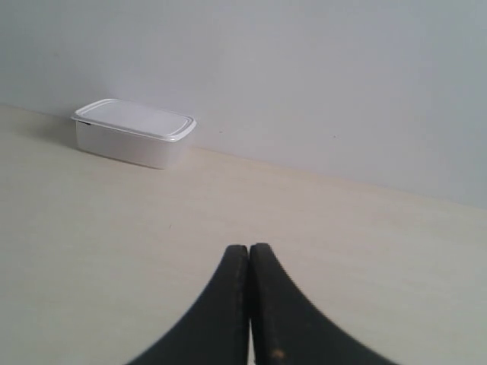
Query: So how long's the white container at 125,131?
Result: About 8 inches
